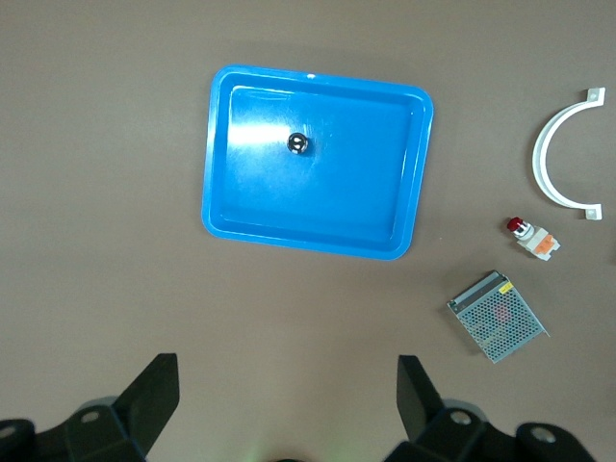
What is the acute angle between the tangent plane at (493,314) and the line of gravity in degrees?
87°

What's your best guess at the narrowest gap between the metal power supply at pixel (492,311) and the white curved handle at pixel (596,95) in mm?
136mm

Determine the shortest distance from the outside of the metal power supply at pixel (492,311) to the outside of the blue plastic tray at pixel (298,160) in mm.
121mm

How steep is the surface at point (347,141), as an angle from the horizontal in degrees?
0°

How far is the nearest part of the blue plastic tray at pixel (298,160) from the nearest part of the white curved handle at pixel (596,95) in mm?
166mm

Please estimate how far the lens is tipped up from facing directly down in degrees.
10°

